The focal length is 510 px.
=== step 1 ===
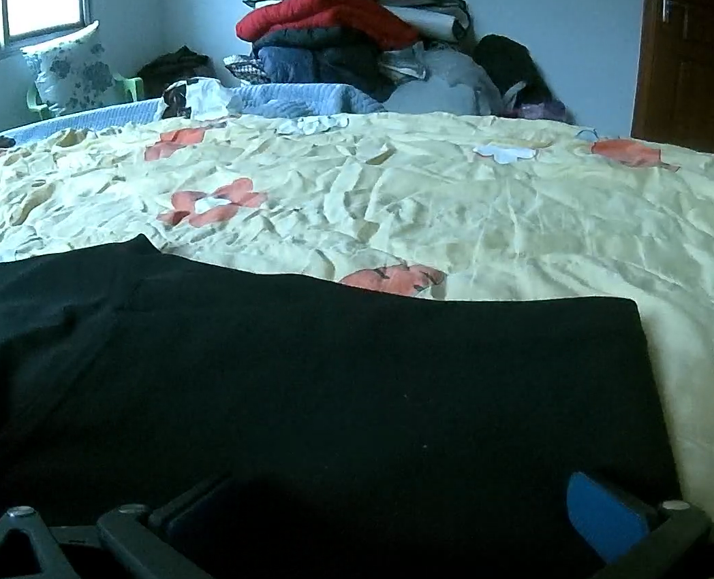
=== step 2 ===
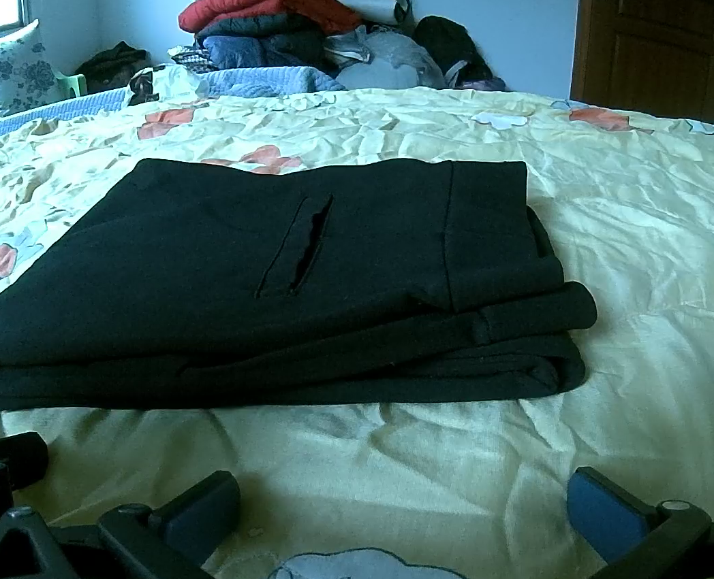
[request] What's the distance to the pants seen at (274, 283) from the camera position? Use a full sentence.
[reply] The picture puts the pants seen at (274, 283) at a depth of 20.5 cm.
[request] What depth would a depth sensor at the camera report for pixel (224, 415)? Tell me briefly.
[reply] The depth of pixel (224, 415) is 17.3 cm.
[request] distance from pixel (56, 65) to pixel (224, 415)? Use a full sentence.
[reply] The real-world distance between pixel (56, 65) and pixel (224, 415) is approximately 295.8 cm.
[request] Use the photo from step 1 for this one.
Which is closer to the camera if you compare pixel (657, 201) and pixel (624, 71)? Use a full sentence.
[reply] Of pixel (657, 201) and pixel (624, 71), nearest the camera position is pixel (657, 201).
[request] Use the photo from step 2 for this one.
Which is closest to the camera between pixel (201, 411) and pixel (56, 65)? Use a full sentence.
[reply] From the camera's viewpoint, the closer of pixel (201, 411) and pixel (56, 65) is pixel (201, 411).
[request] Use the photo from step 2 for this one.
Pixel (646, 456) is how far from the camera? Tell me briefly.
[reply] The camera's distance to pixel (646, 456) comes out to 13.9 cm.
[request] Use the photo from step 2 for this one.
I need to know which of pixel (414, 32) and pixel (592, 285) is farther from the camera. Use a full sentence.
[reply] Between pixel (414, 32) and pixel (592, 285), the greater distance from the camera belongs to pixel (414, 32).
